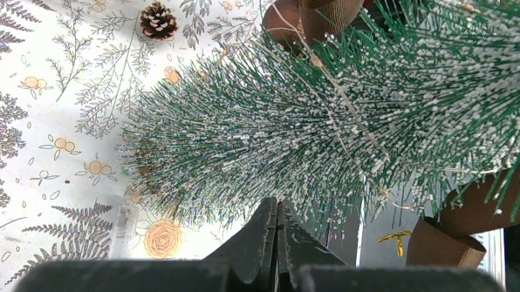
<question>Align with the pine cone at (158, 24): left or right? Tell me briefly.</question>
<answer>Left, I think.</answer>
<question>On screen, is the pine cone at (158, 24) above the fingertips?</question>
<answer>Yes.</answer>
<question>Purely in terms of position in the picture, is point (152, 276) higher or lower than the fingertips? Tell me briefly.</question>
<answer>Point (152, 276) is lower in the picture.</answer>
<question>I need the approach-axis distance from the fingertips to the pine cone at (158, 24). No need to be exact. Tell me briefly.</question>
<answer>Looks like 0.26 metres.</answer>
